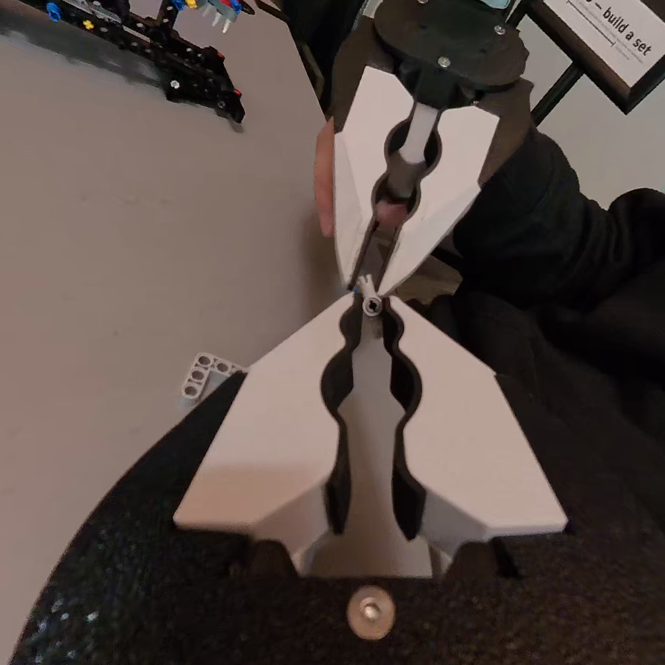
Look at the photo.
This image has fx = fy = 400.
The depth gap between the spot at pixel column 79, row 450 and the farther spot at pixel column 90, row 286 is 0.038 metres.
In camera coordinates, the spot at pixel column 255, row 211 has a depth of 0.267 metres.
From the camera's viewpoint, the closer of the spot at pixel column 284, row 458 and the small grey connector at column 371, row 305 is the spot at pixel column 284, row 458.
